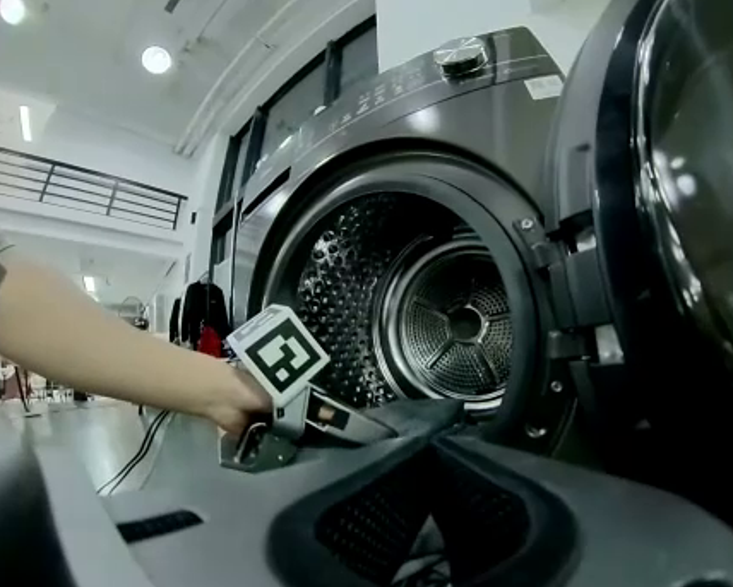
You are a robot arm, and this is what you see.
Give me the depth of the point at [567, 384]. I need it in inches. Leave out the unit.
6.1

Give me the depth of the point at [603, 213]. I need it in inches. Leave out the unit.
3.9

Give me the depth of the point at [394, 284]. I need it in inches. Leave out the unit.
31.0

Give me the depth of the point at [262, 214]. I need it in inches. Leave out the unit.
17.5

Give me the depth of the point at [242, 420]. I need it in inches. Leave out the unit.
9.6

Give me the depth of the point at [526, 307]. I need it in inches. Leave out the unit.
7.3

